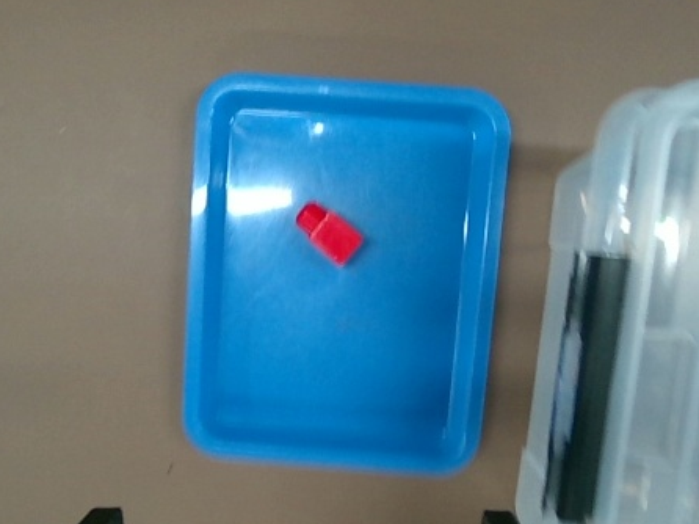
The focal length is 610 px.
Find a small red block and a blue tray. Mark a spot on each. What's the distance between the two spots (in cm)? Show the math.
Small red block: at (337, 239), depth ≈ 52.3 cm
Blue tray: at (323, 363), depth ≈ 56.1 cm
Gap across the image ≈ 11.0 cm
Depth gap = 56.1 - 52.3 = 3.8 cm
Distance = √(gap across the image² + depth gap²) = √(11.0² + 3.8²) = 11.6 cm
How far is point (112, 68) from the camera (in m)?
0.531
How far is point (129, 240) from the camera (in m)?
0.550
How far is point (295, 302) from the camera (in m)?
0.555
